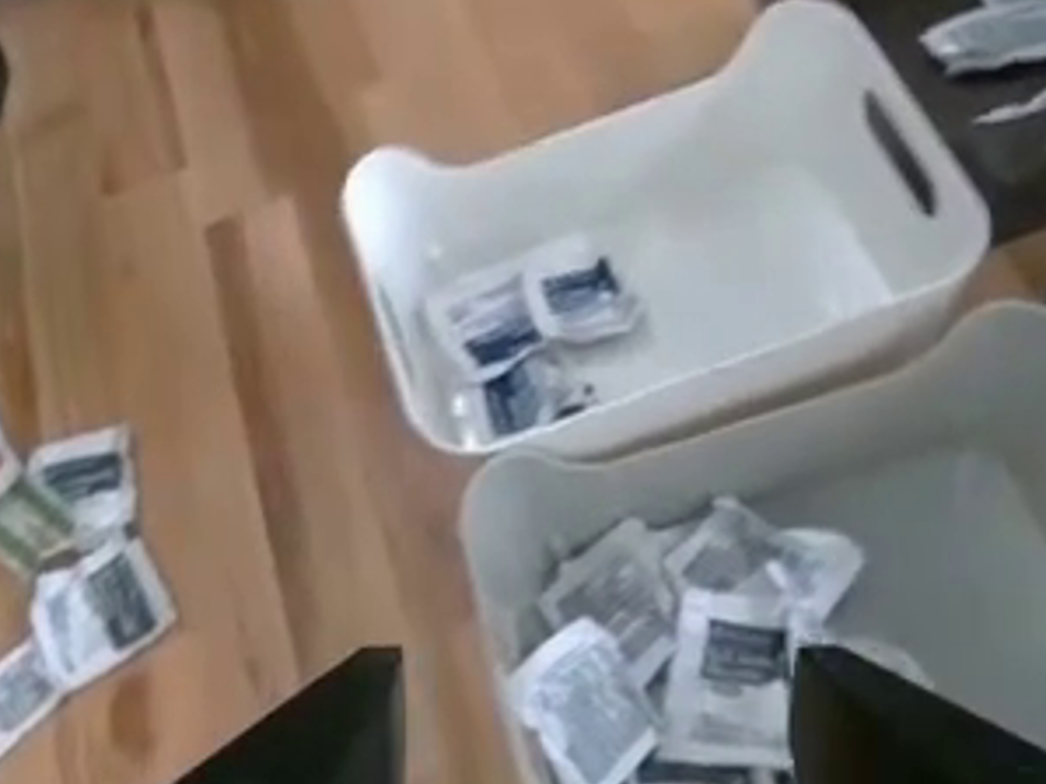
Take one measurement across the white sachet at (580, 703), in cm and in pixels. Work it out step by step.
Actual size ≈ 4.9 cm
Edge pixels: (546, 641), (624, 782)
Apparent size = √((624 - 546)² + (782 - 641)²) = 161 px
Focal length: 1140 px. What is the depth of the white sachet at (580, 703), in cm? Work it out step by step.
Distance from the camera = focal length · actual size / apparent size = 1140 · 4.9 / 161 = 34.7 cm
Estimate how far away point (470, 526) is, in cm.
34.3
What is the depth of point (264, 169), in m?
0.53
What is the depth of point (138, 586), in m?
0.44
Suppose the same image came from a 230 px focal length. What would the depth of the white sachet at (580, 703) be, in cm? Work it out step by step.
Distance from the camera = focal length · actual size / apparent size = 230 · 4.9 / 161 = 7.0 cm
